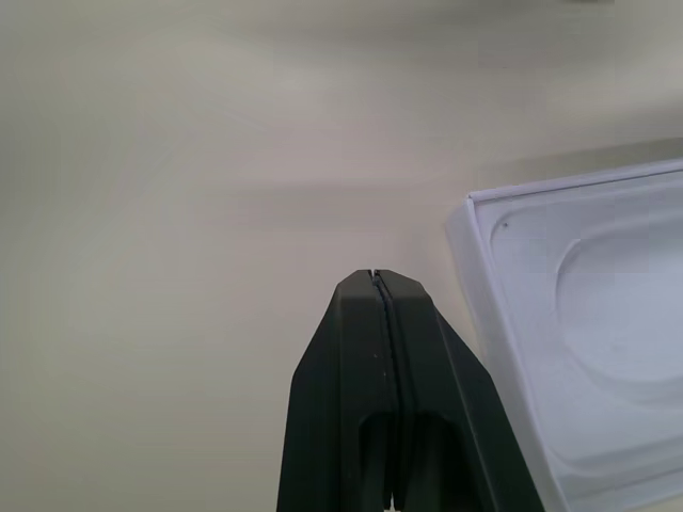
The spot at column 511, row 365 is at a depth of 4.7 inches.
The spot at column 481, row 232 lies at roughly 5.1 inches from the camera.
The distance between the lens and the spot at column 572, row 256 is 5.2 inches.
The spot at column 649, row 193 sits 5.5 inches from the camera.
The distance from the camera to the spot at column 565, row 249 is 5.2 inches.
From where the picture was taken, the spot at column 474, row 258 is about 5.0 inches away.
